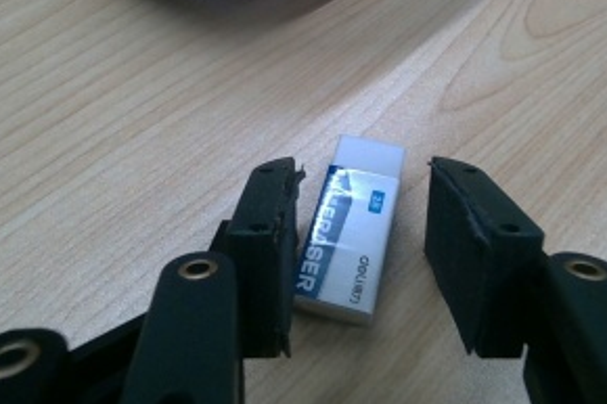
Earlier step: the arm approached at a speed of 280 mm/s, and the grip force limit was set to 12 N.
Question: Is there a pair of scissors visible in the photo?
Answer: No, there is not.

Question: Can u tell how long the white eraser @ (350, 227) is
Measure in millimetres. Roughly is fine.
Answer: About 45 mm

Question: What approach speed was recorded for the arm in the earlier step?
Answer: The recorded approach speed was 280 mm/s.

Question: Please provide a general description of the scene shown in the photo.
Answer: A white eraser in a blue and white printed sleeve lies on a light surface with a wood-grain pattern. The two black jaws of a gripper are positioned on either side of it. Part of a dark, rounded object is visible at the top edge of the view.

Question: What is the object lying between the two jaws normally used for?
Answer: It is normally used for rubbing out pencil marks.

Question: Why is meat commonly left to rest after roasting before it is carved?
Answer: Resting helps the meat retain its juices when it is carved.

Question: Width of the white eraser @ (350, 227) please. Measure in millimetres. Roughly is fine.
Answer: About 18 mm

